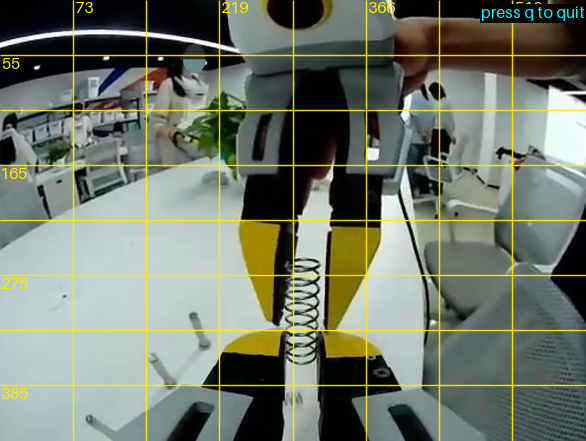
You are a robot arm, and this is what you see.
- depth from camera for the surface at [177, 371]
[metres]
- 0.238 m
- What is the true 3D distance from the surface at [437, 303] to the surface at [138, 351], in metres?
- 1.427 m
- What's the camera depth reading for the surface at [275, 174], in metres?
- 0.112 m
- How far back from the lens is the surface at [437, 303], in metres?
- 1.199 m
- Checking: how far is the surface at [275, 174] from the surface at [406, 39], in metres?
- 0.131 m
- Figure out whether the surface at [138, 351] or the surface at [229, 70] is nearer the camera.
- the surface at [138, 351]
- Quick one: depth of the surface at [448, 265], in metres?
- 0.860 m
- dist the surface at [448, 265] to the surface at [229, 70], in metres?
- 6.096 m
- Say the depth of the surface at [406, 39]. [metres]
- 0.123 m
